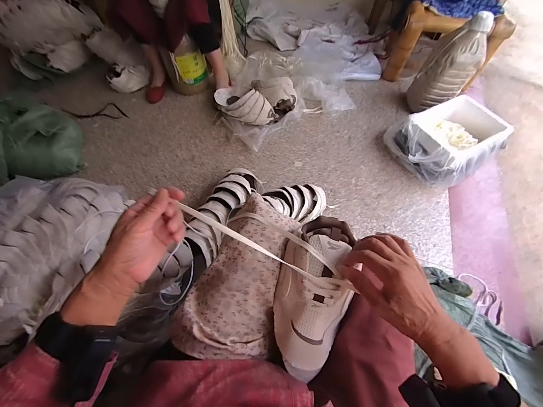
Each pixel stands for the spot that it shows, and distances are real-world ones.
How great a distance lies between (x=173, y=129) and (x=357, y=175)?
0.849 metres

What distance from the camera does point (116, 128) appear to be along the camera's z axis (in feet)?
3.554

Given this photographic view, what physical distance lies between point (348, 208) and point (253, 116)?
56.9cm

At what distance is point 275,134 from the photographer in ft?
3.674

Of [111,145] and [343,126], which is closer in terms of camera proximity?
[111,145]

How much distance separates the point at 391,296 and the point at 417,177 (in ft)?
2.946

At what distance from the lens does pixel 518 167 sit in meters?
1.103

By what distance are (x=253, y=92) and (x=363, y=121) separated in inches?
21.92

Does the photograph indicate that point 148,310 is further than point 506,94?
No

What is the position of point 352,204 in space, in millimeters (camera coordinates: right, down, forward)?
(320, 5, 938)

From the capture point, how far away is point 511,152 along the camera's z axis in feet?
3.677

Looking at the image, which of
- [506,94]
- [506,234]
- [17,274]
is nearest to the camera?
[17,274]

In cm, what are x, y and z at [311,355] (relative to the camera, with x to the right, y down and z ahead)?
(5.5, 20.7, 32.3)

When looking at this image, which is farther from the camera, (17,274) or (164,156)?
(164,156)

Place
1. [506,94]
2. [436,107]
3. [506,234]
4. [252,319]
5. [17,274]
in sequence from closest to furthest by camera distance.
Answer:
[252,319]
[17,274]
[506,234]
[436,107]
[506,94]

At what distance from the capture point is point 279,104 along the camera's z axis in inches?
43.72

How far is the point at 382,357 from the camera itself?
1.070 ft

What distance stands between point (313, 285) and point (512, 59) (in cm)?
243.1

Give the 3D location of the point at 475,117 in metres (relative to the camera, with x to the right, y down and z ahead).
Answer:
(0.881, -0.375, 1.028)

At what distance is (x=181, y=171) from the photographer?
38.26 inches

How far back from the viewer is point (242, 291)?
36.0 cm

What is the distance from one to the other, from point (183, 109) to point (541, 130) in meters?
1.929

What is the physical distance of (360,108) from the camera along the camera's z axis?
1.225 m
